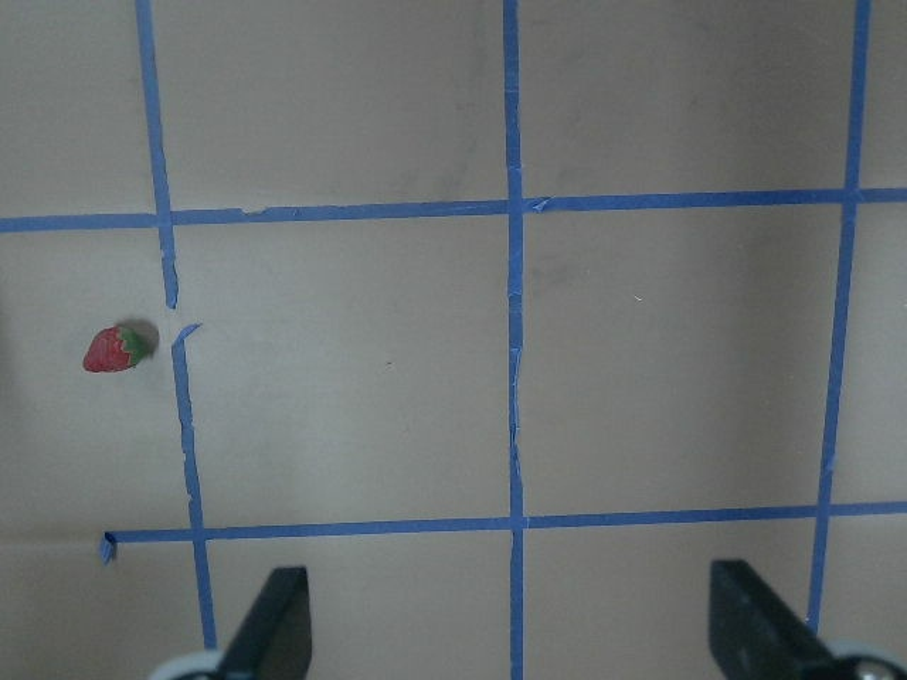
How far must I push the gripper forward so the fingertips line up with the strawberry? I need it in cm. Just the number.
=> 28.8
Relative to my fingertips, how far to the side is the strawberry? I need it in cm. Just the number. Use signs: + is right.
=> -24.6
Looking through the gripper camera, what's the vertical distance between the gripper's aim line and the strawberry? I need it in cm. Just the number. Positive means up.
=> +2.2
